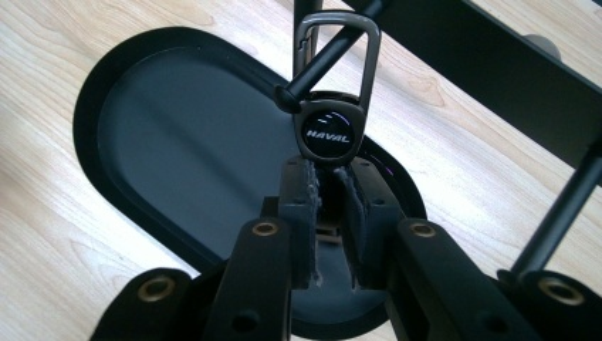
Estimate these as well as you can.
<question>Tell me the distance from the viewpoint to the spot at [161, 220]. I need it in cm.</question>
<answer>Roughly 25.3 centimetres.</answer>
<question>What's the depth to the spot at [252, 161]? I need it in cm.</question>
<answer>Roughly 26.1 centimetres.</answer>
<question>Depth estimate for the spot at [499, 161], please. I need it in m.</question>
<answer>Roughly 0.272 metres.</answer>
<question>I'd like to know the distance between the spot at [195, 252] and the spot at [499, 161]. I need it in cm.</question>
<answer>Roughly 27.3 centimetres.</answer>
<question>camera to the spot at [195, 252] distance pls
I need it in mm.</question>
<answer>Roughly 251 millimetres.</answer>
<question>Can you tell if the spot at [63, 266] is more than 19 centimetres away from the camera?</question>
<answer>Yes.</answer>
